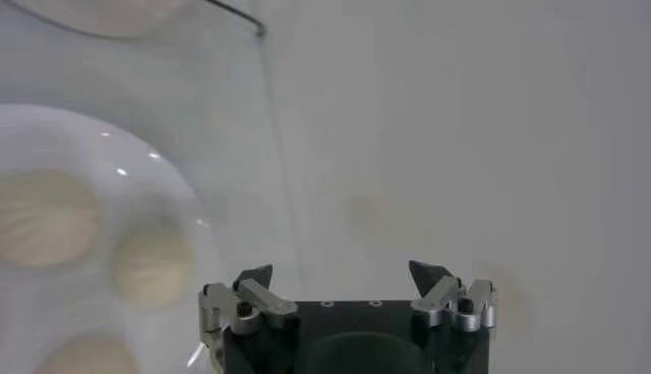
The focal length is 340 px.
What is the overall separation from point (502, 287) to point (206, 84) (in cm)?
51.1

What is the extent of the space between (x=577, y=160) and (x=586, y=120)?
0.05 meters

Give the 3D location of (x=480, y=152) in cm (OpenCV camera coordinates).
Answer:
(21.5, -5.7, 47.0)

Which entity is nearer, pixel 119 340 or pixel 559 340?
pixel 119 340

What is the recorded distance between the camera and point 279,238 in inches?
22.01

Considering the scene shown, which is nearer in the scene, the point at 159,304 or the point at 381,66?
the point at 159,304

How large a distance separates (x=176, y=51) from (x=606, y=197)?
1.919 feet

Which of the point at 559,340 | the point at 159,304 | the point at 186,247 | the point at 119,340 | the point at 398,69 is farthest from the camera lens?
the point at 398,69

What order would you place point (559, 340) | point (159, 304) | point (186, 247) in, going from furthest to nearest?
point (559, 340), point (186, 247), point (159, 304)

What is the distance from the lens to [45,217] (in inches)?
11.01

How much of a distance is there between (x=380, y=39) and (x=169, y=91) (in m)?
0.33

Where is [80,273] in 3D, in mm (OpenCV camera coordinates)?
(-226, 74, 303)

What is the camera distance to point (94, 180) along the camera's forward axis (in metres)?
0.32

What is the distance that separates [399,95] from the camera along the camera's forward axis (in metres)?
0.52

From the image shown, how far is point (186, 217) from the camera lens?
397mm

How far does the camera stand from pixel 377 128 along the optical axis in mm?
536

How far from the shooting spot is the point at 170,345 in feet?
1.18

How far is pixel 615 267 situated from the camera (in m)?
0.41

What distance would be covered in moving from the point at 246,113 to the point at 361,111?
189 millimetres

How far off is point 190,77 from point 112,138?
172 mm

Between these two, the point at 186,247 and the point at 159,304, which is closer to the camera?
the point at 159,304

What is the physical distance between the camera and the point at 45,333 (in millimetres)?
273

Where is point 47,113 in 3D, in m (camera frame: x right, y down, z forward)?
(-0.243, -0.069, 0.287)
